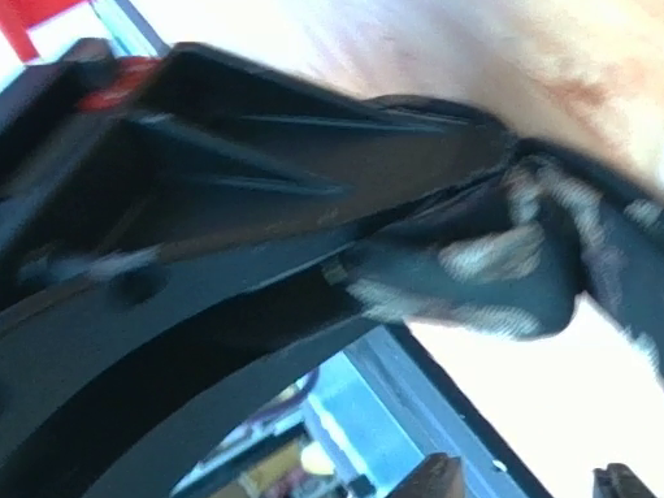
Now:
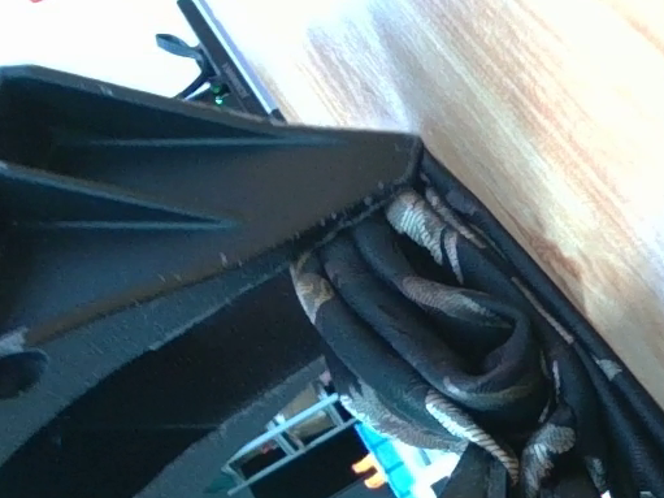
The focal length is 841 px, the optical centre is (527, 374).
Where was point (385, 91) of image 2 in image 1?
[406, 27]
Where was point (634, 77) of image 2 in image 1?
out of view
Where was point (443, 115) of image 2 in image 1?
[472, 6]
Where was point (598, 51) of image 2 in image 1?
out of view
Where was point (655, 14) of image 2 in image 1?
out of view
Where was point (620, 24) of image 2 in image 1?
out of view
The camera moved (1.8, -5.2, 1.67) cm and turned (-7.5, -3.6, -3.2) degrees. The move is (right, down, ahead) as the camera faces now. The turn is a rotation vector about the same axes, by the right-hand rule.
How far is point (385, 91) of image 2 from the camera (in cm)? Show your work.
Same point in image 1: (406, 27)
Lens distortion: small
Corrected for the turn = (406, 27) rotated by (7.5, 3.6, 3.2) degrees = (477, -112)
Disparity in y = -112 - 91 = -203 px
Pixels from centre = -112 - 374 = -486 px
Depth = (focal length * move down - pixels from centre * move ahead) / disparity = (841 * (-5.2) - (-486) * 1.67) / (-203) = (-4373.2 - (-811.62)) / (-203) = -3561.58 / (-203) = 17.5 cm
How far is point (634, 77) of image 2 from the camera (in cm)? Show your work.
Same point in image 1: out of view, so can't triangulate
Depth ≈ 7.5 cm
